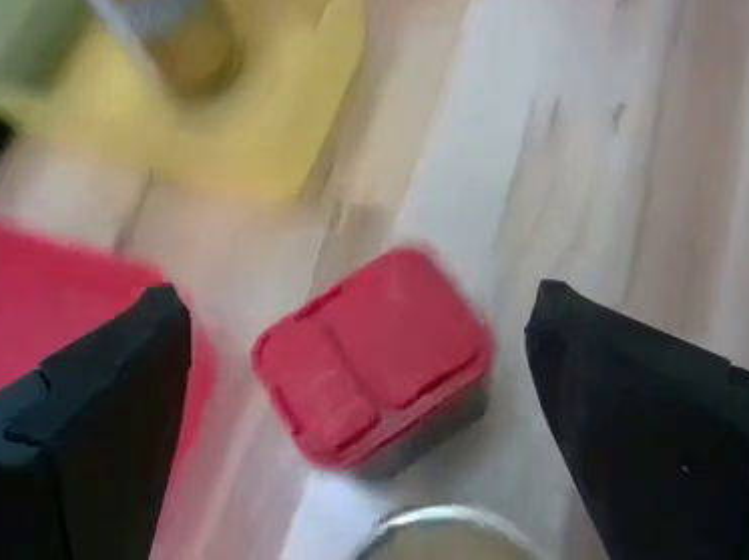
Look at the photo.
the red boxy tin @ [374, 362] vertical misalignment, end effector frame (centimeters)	down 5
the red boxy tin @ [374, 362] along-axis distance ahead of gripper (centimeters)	7
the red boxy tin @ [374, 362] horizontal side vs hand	right
